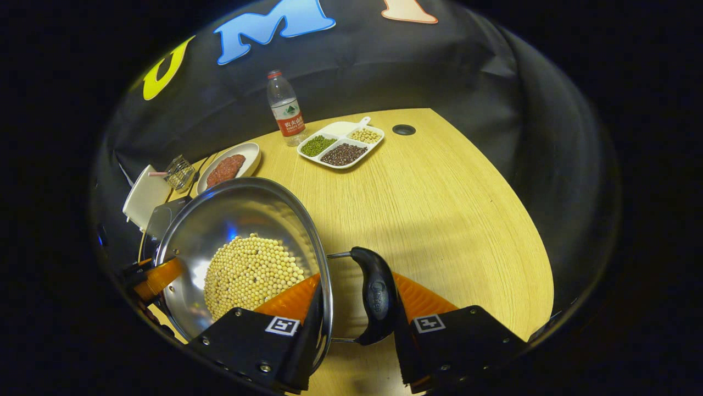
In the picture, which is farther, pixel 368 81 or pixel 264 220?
pixel 368 81

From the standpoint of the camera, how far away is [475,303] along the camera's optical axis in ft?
0.444

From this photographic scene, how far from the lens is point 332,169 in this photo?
324mm

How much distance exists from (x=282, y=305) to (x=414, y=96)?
1.963 feet

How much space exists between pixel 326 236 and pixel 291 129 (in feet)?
0.976

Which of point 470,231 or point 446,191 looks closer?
point 470,231

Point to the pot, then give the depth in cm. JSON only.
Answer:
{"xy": [241, 214], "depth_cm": 20.1}

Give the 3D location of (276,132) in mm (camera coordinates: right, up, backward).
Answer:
(-247, 257, -498)

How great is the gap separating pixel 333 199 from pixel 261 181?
0.126m

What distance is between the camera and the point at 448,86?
0.369 meters

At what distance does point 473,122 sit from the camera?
455 millimetres

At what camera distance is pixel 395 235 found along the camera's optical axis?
0.218m

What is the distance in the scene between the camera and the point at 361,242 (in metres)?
0.220

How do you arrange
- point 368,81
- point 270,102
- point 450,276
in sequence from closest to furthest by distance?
point 450,276, point 270,102, point 368,81

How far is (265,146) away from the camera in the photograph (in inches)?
17.67

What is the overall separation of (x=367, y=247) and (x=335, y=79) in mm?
477

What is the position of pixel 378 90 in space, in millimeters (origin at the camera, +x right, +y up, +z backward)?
(75, 366, -410)

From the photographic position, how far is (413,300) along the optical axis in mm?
87
